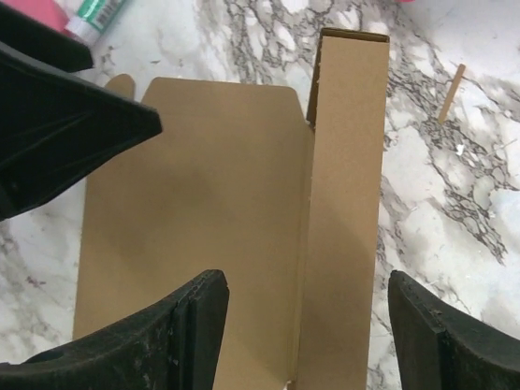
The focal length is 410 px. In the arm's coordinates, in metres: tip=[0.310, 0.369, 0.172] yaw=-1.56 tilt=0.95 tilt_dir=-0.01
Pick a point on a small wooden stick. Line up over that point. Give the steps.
Small wooden stick: at (459, 70)
Where the gripper would land: (306, 275)
Error right in the picture ≈ 0.117 m
Error up in the picture ≈ 0.150 m
Picture right, in the arm's axes = (cos(yaw), sin(yaw)) = (cos(-1.56), sin(-1.56)) = (0.011, -1.000)
Picture up, in the arm's axes = (-sin(yaw), cos(yaw)) = (1.000, 0.011)
Move = error right * picture right + error up * picture up = 0.117 * (0.011, -1.000) + 0.150 * (1.000, 0.011) = (0.151, -0.115) m
New position = tip + move = (0.310, 0.369) + (0.151, -0.115) = (0.461, 0.254) m
Length of the move = sqrt(0.151^2 + (-0.115)^2) = 0.190 m
Lined up to begin with (within 0.02 m)? 0.190 >= 0.02, so no
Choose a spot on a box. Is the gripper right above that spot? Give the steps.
Box: at (242, 196)
Where the gripper would land: (306, 275)
Error right in the picture ≈ -0.049 m
Error up in the picture ≈ 0.053 m
Picture right, in the arm's axes = (cos(yaw), sin(yaw)) = (cos(-1.56), sin(-1.56)) = (0.011, -1.000)
Picture up, in the arm's axes = (-sin(yaw), cos(yaw)) = (1.000, 0.011)
Move = error right * picture right + error up * picture up = -0.049 * (0.011, -1.000) + 0.053 * (1.000, 0.011) = (0.052, 0.050) m
New position = tip + move = (0.310, 0.369) + (0.052, 0.050) = (0.362, 0.419) m
Length of the move = sqrt(0.052^2 + 0.050^2) = 0.072 m
Lined up (within 0.02 m)? 0.072 >= 0.02, so no
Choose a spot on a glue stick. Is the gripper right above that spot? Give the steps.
Glue stick: at (88, 25)
Where the gripper would land: (306, 275)
Error right in the picture ≈ -0.159 m
Error up in the picture ≈ 0.175 m
Picture right, in the arm's axes = (cos(yaw), sin(yaw)) = (cos(-1.56), sin(-1.56)) = (0.011, -1.000)
Picture up, in the arm's axes = (-sin(yaw), cos(yaw)) = (1.000, 0.011)
Move = error right * picture right + error up * picture up = -0.159 * (0.011, -1.000) + 0.175 * (1.000, 0.011) = (0.173, 0.161) m
New position = tip + move = (0.310, 0.369) + (0.173, 0.161) = (0.483, 0.530) m
Length of the move = sqrt(0.173^2 + 0.161^2) = 0.236 m
Lined up (within 0.02 m)? 0.236 >= 0.02, so no
